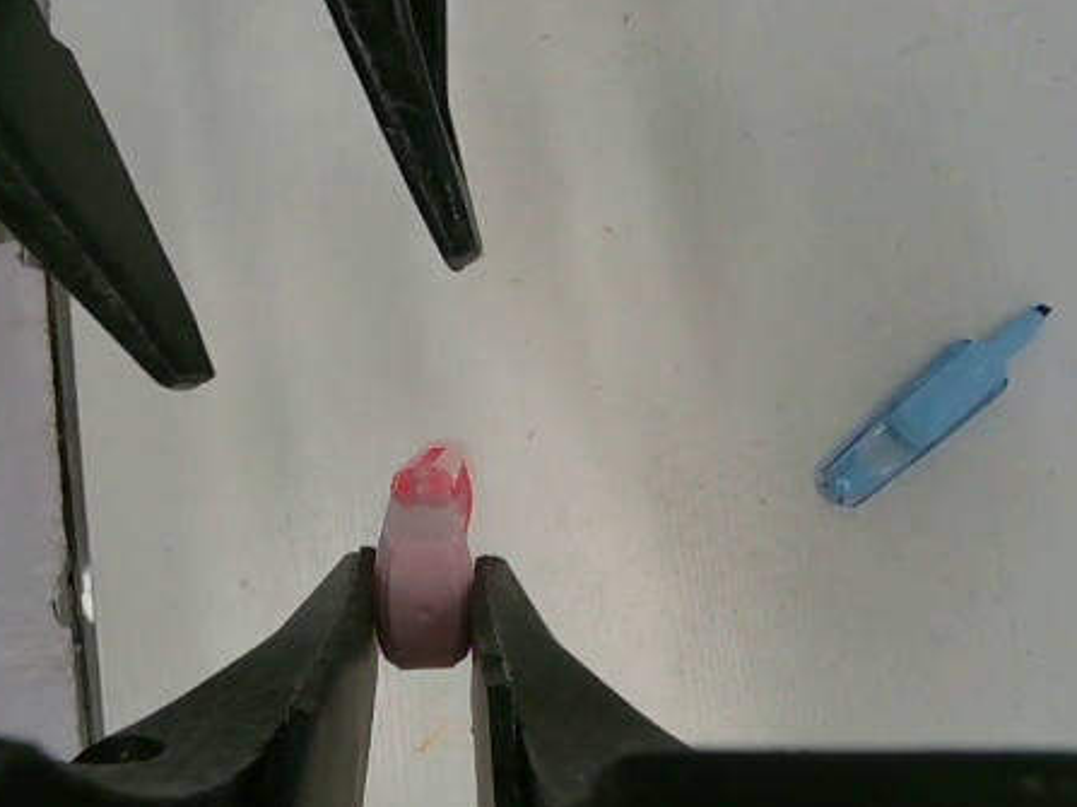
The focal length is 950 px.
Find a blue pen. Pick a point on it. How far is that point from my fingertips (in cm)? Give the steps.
Where the fingertips would meet: at (427, 574), depth ≈ 14.9 cm
Blue pen: at (962, 381), depth ≈ 37.3 cm
Ahead = object depth - fingertip depth = 37.3 - 14.9 = 22.4 cm
Right of the fingertips ≈ 20.3 cm
Down from the fingertips ≈ -5.1 cm
Total distance = √(ahead² + right² + down²) = √(22.4² + 20.3² + (-5.1)²) = 30.7 cm
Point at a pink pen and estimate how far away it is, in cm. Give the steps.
Pixel: (422, 550)
Opposite edges: (379, 556), (471, 556)
Size in the image = 471 - 379 = 92 px
Physical size ≈ 1.3 cm
Distance = focal length · physical size / size in the image = 950 · 1.3 / 92 = 13.4 cm
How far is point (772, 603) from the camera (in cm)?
38.7
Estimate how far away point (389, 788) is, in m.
0.40
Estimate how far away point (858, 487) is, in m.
0.38
